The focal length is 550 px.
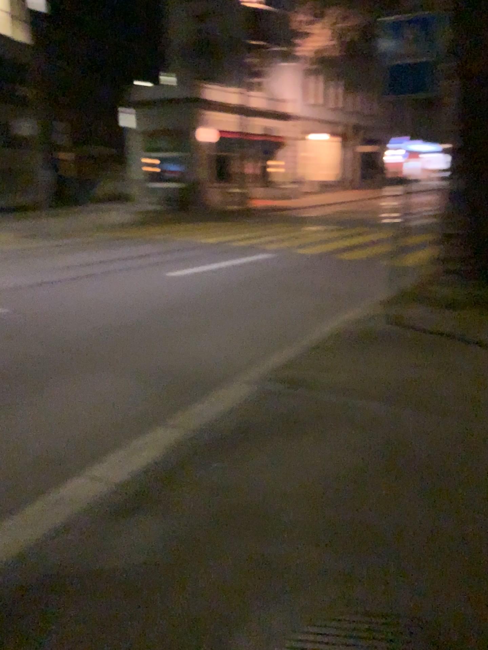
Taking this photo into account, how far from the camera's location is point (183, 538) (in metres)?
2.47

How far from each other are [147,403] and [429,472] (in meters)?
2.15

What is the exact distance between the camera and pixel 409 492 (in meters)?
2.75

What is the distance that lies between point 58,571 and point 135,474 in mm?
767

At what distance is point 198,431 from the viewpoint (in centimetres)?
357

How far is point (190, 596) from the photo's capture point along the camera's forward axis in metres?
2.11

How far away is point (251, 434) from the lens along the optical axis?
3473 mm

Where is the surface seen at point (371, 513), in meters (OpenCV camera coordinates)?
(0.61, 0.93, 2.59)

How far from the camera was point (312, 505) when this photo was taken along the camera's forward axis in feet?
8.74

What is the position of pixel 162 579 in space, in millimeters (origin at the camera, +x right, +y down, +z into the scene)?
(-326, 1062, 2219)

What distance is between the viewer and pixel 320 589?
213cm

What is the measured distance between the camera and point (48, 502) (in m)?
2.81

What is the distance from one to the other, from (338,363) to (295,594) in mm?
2714

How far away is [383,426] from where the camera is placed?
3.49 m

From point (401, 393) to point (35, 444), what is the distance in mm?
2574

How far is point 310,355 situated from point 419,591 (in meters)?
2.87

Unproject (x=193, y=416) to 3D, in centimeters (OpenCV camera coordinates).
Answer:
(-35, 70, 386)

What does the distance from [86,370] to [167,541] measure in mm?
2676
